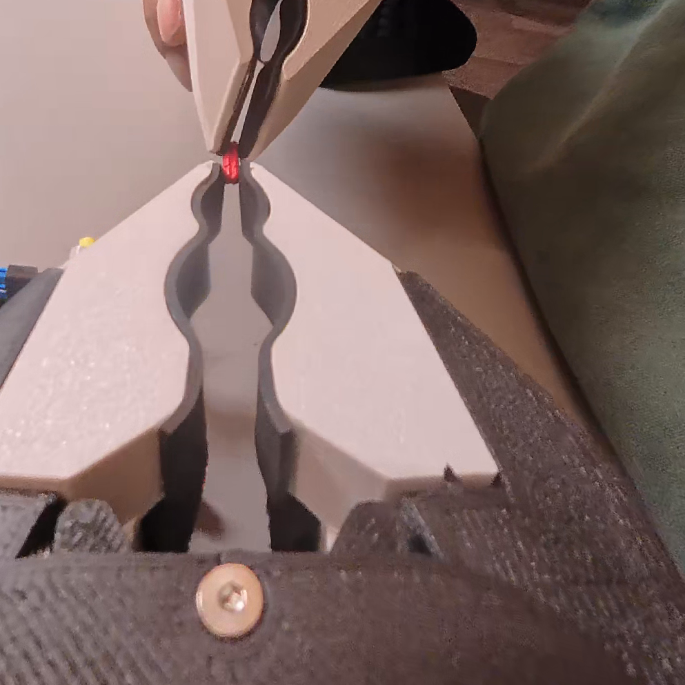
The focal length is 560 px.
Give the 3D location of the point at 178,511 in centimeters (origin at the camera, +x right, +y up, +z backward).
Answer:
(-5.2, -5.0, -17.8)

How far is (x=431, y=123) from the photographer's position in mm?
330

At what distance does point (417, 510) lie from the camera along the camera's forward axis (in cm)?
7.0

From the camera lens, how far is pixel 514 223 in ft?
0.955

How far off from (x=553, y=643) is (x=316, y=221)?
72 millimetres

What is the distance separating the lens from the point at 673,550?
233 millimetres

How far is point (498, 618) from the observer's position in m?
0.059

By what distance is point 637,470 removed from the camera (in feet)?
0.802

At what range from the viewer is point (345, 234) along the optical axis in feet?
0.348

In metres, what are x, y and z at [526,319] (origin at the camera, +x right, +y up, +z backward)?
(0.081, 0.015, -0.281)

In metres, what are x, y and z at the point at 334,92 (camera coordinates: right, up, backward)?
(-0.005, 0.147, -0.309)

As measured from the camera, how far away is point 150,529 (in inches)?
6.82

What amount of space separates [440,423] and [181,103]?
240mm

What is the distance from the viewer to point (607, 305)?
0.249 meters
